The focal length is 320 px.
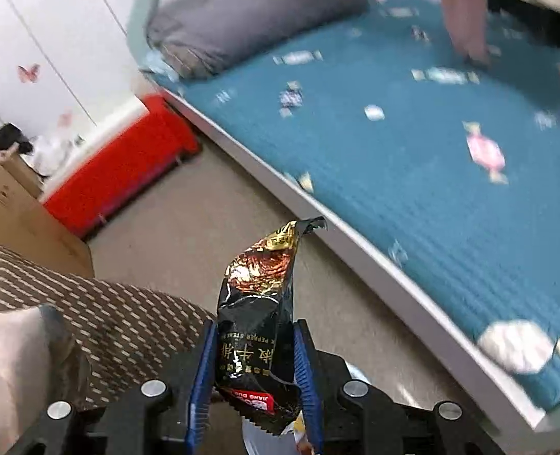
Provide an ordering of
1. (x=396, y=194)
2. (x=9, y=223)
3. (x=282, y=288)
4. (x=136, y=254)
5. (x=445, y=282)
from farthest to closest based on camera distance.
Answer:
(x=136, y=254)
(x=9, y=223)
(x=396, y=194)
(x=445, y=282)
(x=282, y=288)

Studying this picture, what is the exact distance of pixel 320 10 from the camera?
1.05 metres

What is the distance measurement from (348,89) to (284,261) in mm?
743

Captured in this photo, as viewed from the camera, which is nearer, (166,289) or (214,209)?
(166,289)

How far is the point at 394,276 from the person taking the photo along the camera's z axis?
1.450 feet

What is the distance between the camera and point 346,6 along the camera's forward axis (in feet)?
3.54

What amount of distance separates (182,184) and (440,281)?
1.31 metres

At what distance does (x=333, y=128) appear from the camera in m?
0.65

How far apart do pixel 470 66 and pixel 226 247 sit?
997mm

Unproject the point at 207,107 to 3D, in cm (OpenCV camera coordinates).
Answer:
(-22.8, -39.0, 95.1)

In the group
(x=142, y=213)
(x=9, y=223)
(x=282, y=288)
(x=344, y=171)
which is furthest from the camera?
(x=142, y=213)

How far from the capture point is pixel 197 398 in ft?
0.24

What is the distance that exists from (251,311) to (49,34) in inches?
69.85

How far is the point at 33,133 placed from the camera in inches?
49.60

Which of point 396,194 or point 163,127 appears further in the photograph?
point 163,127

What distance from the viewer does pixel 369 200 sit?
1.649ft

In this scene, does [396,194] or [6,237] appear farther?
[6,237]

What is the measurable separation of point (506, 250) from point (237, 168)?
46.53 inches

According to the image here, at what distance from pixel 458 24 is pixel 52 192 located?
1.66 metres

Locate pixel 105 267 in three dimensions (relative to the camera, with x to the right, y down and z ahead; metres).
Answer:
(-0.799, 0.174, 1.292)

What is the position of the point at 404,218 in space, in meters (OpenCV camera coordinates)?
(0.189, -0.016, 0.456)

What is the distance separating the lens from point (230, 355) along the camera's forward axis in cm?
10.3

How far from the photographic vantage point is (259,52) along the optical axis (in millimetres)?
1079
